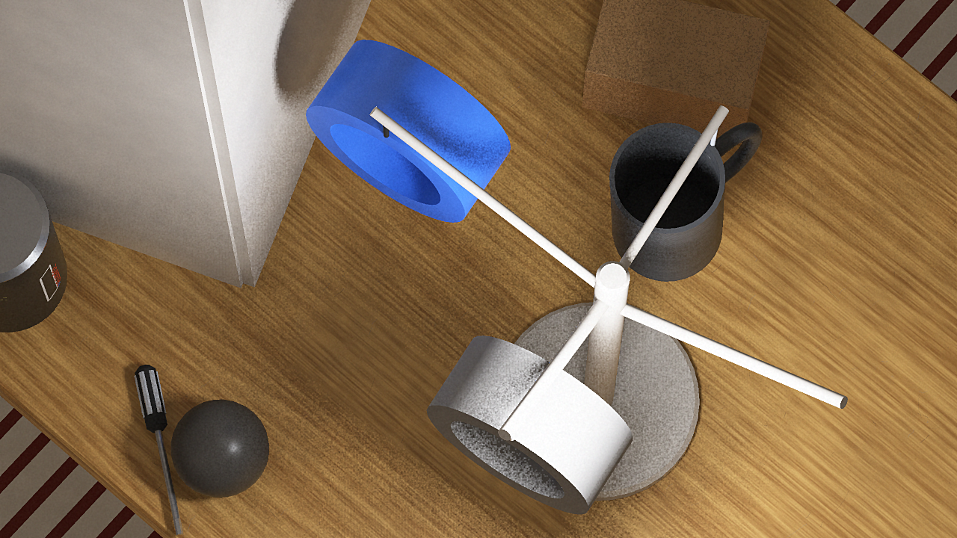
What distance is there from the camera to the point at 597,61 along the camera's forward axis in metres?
2.28

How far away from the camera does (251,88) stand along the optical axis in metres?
2.06

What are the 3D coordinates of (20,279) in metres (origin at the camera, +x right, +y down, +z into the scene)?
(-0.276, 0.007, 2.203)

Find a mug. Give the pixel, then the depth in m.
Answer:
(700, 190), 2.205 m

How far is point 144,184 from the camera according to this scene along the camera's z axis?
2168mm

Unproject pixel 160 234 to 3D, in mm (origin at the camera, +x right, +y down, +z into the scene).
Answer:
(-196, -21, 2255)

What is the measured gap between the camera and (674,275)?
218.3cm

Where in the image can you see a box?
(674,63)

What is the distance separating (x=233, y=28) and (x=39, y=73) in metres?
0.15

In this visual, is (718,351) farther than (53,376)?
No

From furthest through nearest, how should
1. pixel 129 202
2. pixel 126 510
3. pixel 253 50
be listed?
pixel 126 510, pixel 129 202, pixel 253 50

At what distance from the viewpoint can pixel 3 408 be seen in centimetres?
295.5

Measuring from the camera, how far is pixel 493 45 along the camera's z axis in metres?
2.35

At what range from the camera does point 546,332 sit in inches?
89.80

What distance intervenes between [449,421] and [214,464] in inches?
8.28

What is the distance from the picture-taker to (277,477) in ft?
7.44

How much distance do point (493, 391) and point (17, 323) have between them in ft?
1.27

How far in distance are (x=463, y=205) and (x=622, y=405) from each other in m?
0.25

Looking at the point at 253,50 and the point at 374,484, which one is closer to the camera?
the point at 253,50
